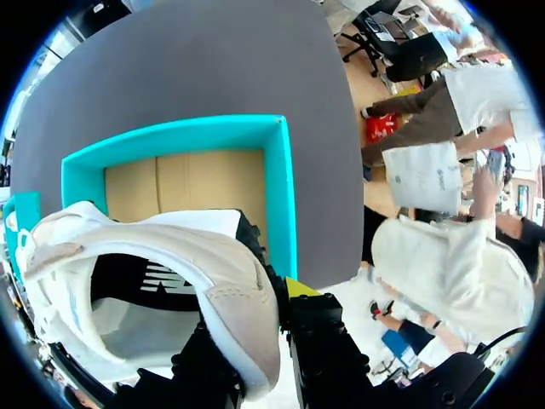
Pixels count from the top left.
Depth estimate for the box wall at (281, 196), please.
0.241 metres
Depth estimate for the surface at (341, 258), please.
0.406 metres
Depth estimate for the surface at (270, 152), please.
0.277 metres
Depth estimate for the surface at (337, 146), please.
0.370 metres
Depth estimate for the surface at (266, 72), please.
0.317 metres
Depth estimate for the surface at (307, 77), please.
0.338 metres
